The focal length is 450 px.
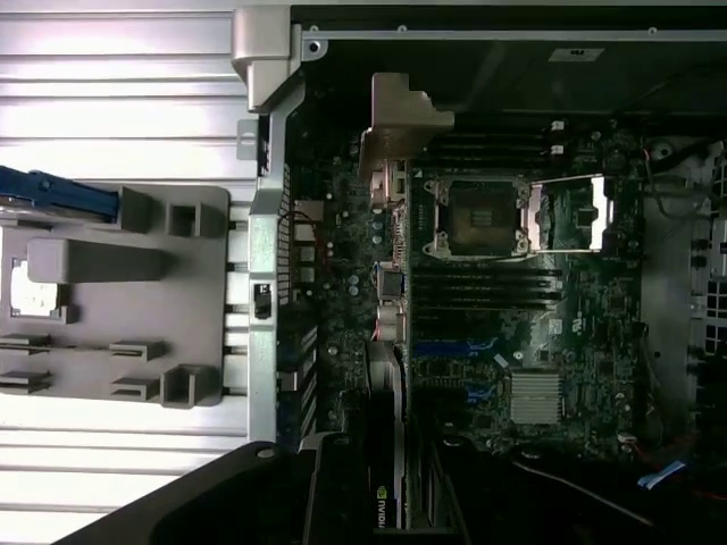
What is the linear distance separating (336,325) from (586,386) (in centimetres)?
23.0

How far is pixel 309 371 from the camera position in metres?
0.350

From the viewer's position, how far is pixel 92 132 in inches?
16.94

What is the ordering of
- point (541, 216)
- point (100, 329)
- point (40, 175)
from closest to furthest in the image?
1. point (40, 175)
2. point (541, 216)
3. point (100, 329)

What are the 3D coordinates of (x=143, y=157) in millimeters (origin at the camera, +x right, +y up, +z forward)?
(-211, 116, 428)

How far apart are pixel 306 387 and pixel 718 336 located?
0.354m

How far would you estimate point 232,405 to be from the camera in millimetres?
428

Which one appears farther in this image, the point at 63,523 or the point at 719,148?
the point at 63,523

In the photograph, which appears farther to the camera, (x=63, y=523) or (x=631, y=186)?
(x=63, y=523)

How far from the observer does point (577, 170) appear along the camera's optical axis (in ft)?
1.286

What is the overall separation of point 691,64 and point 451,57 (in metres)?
0.150

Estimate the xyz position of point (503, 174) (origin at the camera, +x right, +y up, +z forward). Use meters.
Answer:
(0.125, 0.092, 0.395)

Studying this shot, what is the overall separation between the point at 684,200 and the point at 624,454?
23.5 centimetres

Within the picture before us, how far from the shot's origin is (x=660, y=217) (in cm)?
39.6

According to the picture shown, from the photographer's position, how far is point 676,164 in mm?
403

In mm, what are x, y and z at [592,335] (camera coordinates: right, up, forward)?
(204, -51, 395)

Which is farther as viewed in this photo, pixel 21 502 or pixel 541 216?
pixel 21 502

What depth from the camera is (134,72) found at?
42.7 cm

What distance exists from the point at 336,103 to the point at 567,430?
13.83 inches

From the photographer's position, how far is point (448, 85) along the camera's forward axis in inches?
13.42

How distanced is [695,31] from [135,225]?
431 mm

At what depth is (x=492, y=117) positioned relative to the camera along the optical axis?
39.5 centimetres

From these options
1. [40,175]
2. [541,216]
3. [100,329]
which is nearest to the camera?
[40,175]
